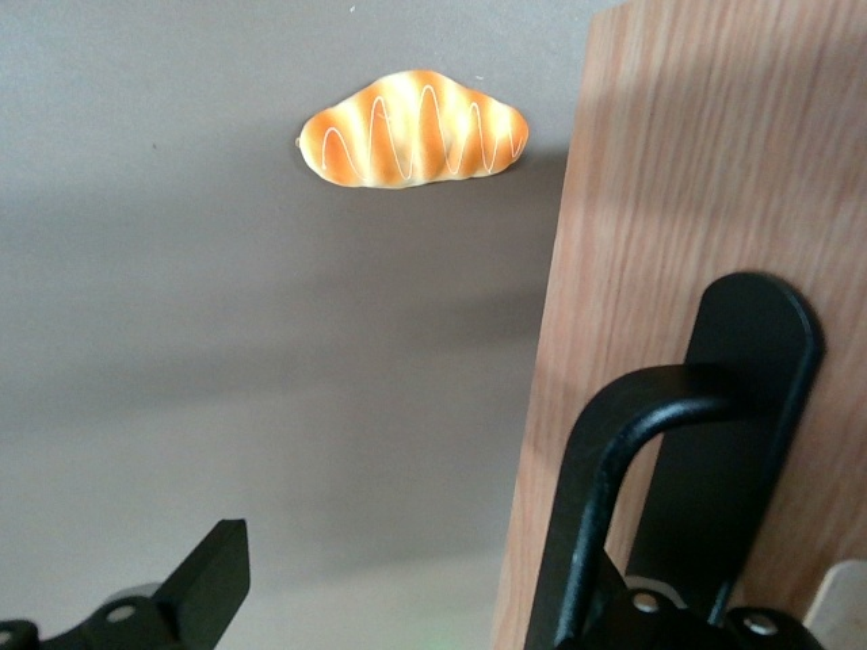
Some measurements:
What is the vertical displacement of the striped orange bread roll from the gripper axis in the tool frame?
=> Viewed through the wrist-mounted camera, the striped orange bread roll is displaced vertically from the gripper's boresight by 14.2cm up.
How far forward is the striped orange bread roll, measured from the fingertips along where the gripper points?
=> Depth-wise, along the approach, the striped orange bread roll lies in front of the fingers by 15.1cm.
